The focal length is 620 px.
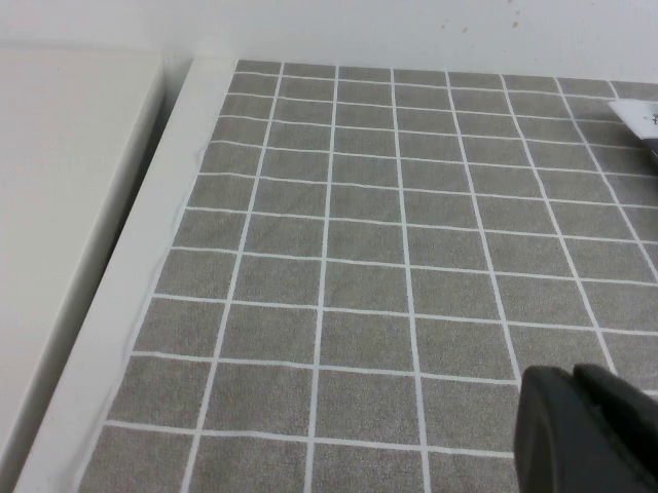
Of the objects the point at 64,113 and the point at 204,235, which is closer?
the point at 204,235

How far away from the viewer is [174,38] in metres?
0.551

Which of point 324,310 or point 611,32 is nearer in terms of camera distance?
point 324,310

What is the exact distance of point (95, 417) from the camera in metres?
0.275

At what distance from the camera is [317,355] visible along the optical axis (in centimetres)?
30.8

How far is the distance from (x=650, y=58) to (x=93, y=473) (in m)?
0.555

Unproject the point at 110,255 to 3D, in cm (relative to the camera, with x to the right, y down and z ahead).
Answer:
(-13.1, 0.1, 38.2)

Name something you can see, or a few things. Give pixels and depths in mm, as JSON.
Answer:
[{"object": "book", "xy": [640, 115], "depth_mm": 482}, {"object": "white ledge", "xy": [134, 288], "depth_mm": 337}]

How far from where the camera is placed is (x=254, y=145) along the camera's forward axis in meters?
0.456

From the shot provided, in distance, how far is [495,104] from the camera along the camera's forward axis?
52.7 cm

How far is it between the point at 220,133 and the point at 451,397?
0.896ft

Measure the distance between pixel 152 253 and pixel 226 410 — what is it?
0.120 m

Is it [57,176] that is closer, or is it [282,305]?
[282,305]

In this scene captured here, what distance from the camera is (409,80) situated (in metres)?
0.551

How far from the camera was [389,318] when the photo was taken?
33.0 cm

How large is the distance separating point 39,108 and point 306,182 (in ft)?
0.728

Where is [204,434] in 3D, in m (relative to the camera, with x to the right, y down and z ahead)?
(-0.052, 0.079, 0.271)

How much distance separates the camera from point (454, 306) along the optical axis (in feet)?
1.117
